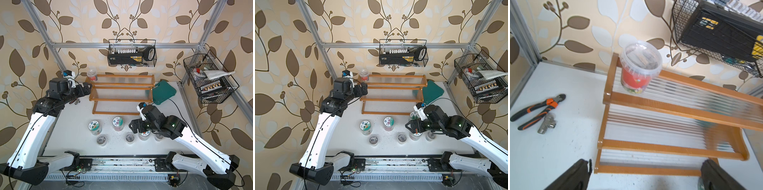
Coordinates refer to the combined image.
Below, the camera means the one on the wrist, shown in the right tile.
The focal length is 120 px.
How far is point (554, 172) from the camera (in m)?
0.352
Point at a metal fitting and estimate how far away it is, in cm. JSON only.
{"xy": [548, 123], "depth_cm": 39.1}
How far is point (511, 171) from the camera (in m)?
0.324
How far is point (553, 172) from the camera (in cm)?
35.0
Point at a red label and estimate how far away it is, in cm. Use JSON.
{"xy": [634, 79], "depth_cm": 19.2}
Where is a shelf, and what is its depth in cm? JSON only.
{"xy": [688, 109], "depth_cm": 25.3}
